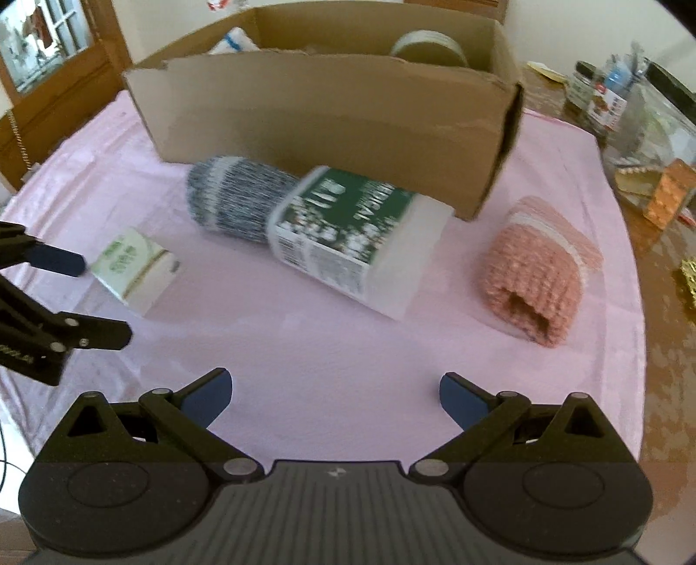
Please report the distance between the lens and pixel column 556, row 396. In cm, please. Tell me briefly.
Looking through the camera, pixel column 556, row 396 is about 14.1 centimetres away.
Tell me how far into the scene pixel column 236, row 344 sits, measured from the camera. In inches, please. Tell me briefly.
The camera is separated from pixel column 236, row 344 by 6.7 inches.
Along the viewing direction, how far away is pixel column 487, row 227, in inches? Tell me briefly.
In camera coordinates, pixel column 487, row 227 has a depth of 7.9 inches.
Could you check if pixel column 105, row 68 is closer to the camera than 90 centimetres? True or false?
true
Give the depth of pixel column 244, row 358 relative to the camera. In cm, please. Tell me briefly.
Pixel column 244, row 358 sits 16.6 centimetres from the camera.
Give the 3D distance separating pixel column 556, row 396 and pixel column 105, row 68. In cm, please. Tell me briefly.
As the crow flies, pixel column 556, row 396 to pixel column 105, row 68 is 91.2 centimetres.
